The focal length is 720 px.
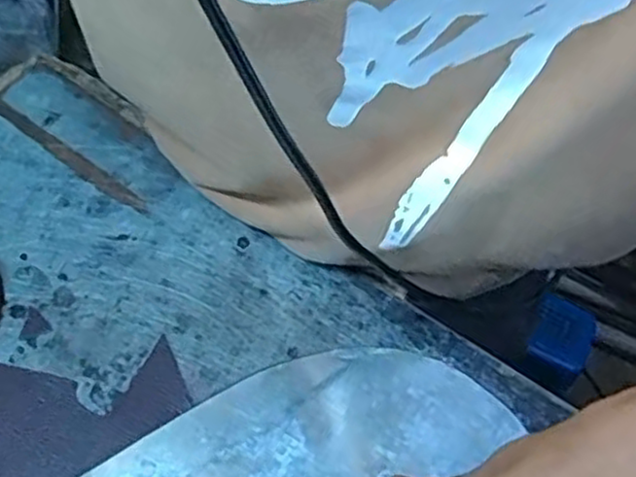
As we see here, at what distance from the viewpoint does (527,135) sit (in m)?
0.28

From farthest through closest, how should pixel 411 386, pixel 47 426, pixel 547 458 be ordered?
pixel 411 386 → pixel 47 426 → pixel 547 458

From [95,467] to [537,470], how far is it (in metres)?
0.21

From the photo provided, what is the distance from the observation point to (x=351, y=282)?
0.43 m

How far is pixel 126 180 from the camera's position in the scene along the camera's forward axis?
0.45 metres

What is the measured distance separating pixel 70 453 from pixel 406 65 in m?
0.24

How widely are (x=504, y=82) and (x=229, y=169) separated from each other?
0.484 feet

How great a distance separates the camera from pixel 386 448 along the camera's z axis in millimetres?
374

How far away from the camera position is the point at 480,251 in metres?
0.37

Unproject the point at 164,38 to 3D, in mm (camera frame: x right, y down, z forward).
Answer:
(-59, -76, 269)

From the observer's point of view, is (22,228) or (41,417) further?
(22,228)

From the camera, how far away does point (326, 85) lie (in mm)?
270

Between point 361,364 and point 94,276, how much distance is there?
0.16m

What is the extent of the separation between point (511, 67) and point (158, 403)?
23.6 centimetres

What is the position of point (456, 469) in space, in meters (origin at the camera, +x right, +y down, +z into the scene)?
(0.069, 0.119, 0.375)

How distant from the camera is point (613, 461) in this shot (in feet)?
0.82

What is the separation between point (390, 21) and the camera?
233 mm

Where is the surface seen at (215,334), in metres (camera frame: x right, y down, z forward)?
(-0.059, 0.055, 0.399)

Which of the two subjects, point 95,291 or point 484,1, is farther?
point 95,291

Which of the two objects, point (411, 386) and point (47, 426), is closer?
point (47, 426)

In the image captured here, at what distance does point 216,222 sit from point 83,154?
102mm

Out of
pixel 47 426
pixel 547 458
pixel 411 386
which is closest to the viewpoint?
pixel 547 458

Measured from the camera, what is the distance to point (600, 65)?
0.25 m
